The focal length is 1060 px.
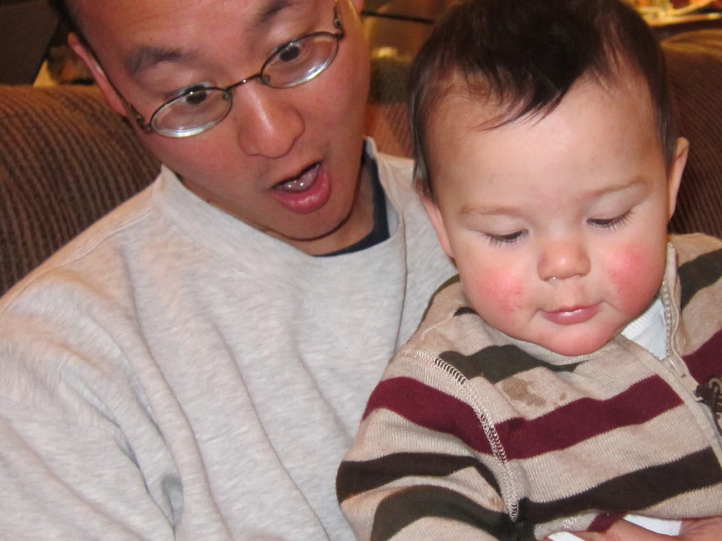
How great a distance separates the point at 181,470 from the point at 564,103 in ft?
1.54

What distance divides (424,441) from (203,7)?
0.44 m

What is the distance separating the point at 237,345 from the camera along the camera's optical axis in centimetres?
104

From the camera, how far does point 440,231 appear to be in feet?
3.31

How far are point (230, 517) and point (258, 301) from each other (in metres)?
0.21

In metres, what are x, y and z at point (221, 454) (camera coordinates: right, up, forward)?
(-0.13, -0.17, 0.99)

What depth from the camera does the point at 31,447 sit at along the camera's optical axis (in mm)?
938

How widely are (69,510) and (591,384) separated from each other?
47 cm

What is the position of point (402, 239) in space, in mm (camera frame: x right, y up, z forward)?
(48, 34, 1197)

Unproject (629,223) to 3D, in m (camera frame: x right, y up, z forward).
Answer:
(0.24, 0.04, 0.92)

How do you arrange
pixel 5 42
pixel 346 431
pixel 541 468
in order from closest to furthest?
pixel 541 468, pixel 346 431, pixel 5 42

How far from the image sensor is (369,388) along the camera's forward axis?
1075 millimetres

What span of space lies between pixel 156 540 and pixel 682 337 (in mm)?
524

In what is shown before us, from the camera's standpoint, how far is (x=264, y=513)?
0.98 meters

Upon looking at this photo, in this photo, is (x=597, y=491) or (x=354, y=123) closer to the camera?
(x=597, y=491)

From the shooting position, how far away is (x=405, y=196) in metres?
1.26

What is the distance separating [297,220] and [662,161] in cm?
36

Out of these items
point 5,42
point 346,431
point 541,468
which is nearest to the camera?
point 541,468

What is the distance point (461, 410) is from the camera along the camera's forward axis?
893 millimetres

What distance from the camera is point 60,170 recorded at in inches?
50.2

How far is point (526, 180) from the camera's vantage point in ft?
2.96

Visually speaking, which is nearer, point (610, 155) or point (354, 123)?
point (610, 155)

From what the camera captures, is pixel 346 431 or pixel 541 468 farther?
pixel 346 431
